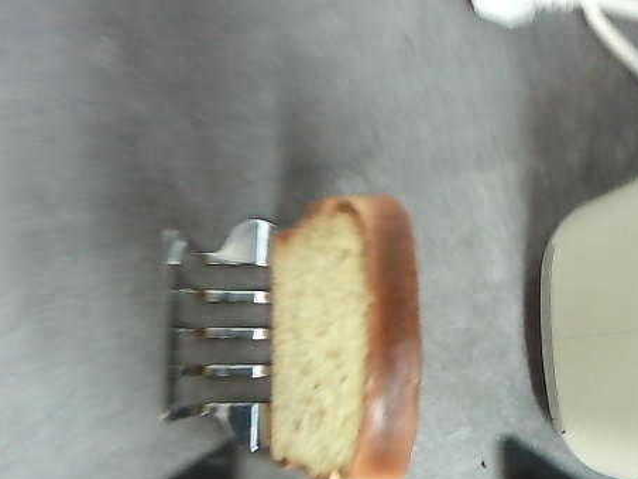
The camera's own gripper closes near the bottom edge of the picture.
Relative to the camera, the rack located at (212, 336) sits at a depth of 327 mm.
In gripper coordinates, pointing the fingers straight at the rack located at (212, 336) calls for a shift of 81 mm left and 47 mm down.
